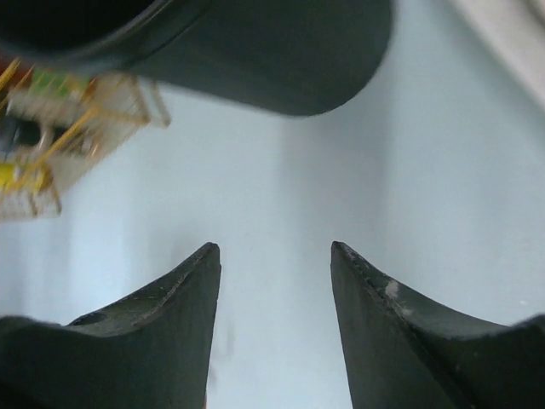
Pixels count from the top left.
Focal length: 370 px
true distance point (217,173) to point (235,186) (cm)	2.9
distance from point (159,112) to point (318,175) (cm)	23.4
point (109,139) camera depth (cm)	51.2
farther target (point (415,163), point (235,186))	point (235,186)
